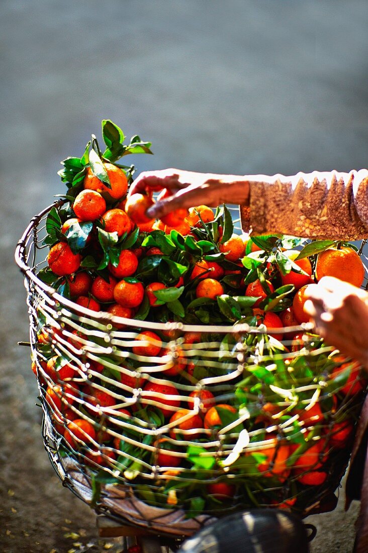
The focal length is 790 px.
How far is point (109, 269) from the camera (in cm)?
107.0
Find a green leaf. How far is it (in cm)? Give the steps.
Pixel: (315, 248)
Edges: (294, 259), (335, 241)
Span in the image = √((335 - 294)² + (259 - 241)²) = 45 px
Real span ≈ 6.1 cm
Depth = focal length × real span / span in the image = 790 × 6.1 / 45 = 107.1 cm
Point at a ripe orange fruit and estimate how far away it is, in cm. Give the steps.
Pixel: (340, 265)
Edges: (317, 259), (364, 271)
Span in the image = √((364 - 317)² + (271 - 259)²) = 49 px
Real span ≈ 6.5 cm
Depth = focal length × real span / span in the image = 790 × 6.5 / 49 = 104.8 cm
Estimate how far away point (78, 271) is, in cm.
108.6
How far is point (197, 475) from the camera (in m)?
0.913
